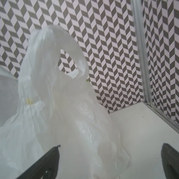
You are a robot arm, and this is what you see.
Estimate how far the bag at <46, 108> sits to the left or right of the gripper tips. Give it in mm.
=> 78 mm left
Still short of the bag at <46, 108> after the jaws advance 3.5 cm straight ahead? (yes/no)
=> yes
